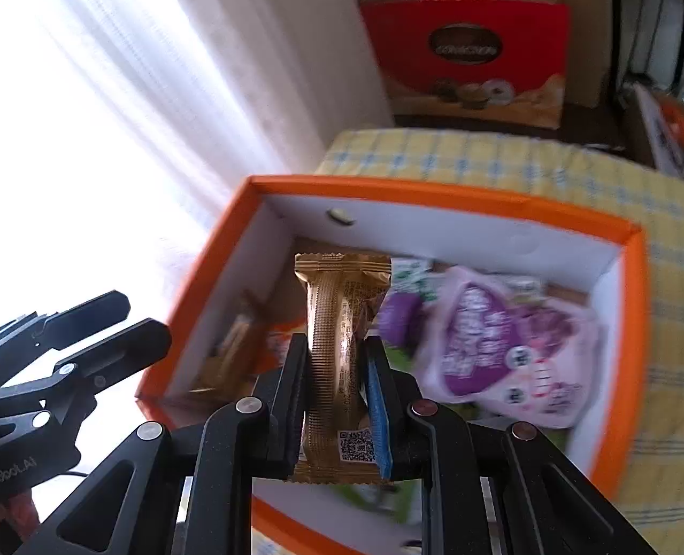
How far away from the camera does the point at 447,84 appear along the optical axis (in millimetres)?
455

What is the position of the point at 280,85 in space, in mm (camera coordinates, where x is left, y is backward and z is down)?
(54, -253, -170)

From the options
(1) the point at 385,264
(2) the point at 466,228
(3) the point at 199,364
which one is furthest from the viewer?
(3) the point at 199,364

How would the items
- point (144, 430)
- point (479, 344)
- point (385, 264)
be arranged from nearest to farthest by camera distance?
1. point (144, 430)
2. point (385, 264)
3. point (479, 344)

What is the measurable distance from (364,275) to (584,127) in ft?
1.898

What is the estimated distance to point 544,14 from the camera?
0.270m

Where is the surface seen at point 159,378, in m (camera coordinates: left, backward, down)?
(0.113, -0.176, 0.065)

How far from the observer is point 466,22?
13.26 inches

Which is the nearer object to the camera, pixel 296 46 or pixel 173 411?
pixel 173 411

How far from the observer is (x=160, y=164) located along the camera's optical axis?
30.8 cm

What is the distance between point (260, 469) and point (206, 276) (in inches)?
6.03

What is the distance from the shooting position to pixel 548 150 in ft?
0.728

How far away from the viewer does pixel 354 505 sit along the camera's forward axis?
149 mm

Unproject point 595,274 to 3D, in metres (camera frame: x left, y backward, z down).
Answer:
(-0.147, -0.150, 0.001)

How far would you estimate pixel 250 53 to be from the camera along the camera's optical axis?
21.1 cm

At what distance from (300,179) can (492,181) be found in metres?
0.150

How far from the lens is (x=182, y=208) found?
1.193ft

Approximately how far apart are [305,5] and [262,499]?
399 millimetres

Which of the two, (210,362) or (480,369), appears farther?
(210,362)

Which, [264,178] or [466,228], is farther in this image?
[264,178]

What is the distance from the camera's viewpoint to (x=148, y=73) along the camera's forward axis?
19.7cm

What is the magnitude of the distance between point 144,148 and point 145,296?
0.207 metres

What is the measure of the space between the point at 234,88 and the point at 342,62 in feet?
0.527
